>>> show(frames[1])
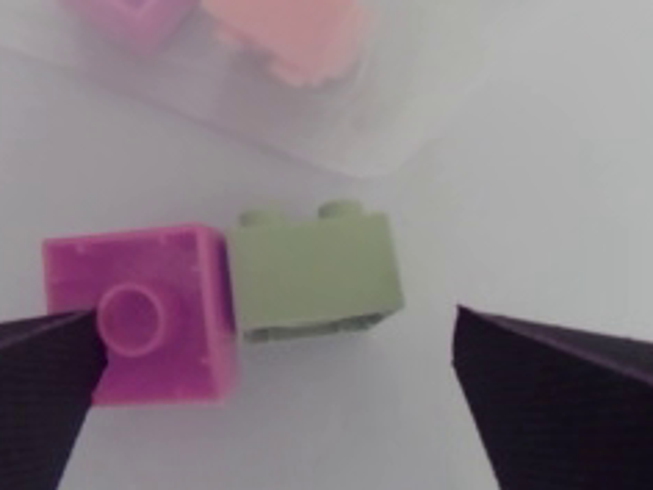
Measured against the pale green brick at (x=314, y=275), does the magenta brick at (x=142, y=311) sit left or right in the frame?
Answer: left
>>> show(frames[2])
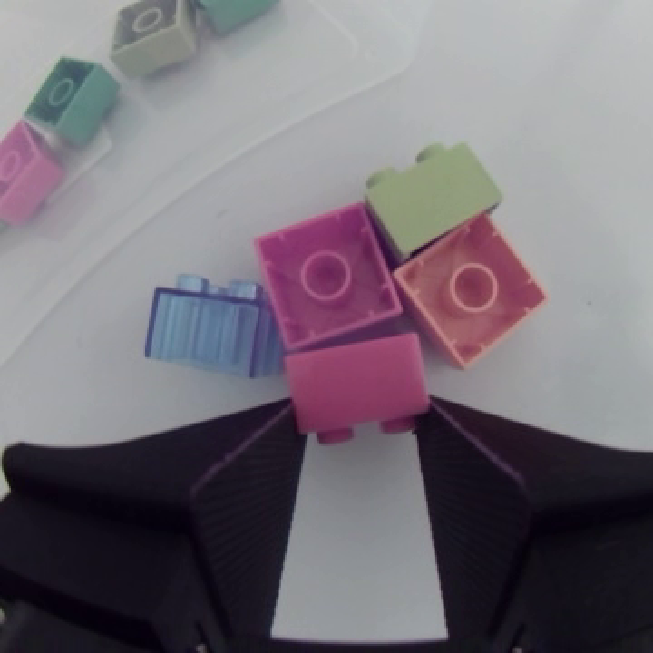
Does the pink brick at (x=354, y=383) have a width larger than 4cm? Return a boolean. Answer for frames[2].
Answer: false
